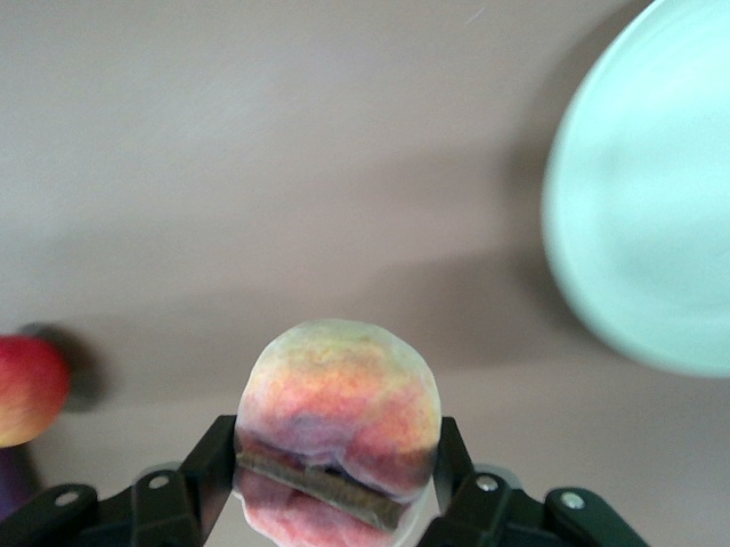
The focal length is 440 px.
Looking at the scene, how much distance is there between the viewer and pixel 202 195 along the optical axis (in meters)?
0.285

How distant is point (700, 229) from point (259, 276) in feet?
0.896

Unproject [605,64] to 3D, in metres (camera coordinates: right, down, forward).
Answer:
(0.119, -0.106, 0.219)

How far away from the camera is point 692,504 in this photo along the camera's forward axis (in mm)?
322

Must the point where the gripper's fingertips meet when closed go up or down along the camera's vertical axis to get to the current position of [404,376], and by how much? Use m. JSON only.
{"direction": "up", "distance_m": 0.029}

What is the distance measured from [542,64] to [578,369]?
0.194m

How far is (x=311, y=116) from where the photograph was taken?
263 mm

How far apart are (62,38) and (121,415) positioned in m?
0.269

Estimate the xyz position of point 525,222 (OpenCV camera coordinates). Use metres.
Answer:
(0.096, -0.032, 0.270)

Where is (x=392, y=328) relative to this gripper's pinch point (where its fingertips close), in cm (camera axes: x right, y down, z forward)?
(2.8, -2.3, 13.8)

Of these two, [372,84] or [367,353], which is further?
[372,84]

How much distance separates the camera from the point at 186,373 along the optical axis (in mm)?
330

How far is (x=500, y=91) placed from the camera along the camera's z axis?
24.8 centimetres

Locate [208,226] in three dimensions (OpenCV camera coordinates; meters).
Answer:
(-0.106, -0.032, 0.291)

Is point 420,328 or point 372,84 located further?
point 420,328

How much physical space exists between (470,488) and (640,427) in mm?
263

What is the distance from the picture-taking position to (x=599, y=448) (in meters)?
0.315

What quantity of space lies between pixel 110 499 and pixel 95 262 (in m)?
0.242

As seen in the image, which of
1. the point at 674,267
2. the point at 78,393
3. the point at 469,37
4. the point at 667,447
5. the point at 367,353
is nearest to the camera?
the point at 367,353

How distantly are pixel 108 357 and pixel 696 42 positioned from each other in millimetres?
423

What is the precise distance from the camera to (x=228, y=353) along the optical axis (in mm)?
320

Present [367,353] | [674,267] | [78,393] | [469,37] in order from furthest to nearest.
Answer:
[78,393] > [674,267] > [469,37] > [367,353]

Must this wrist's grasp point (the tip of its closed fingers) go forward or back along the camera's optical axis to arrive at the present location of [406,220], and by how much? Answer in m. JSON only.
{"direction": "forward", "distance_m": 0.113}

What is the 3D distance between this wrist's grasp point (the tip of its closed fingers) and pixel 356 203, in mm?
154

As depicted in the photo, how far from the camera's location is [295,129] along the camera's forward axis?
266mm

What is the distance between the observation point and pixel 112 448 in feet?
1.183

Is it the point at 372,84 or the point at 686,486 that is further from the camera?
the point at 686,486
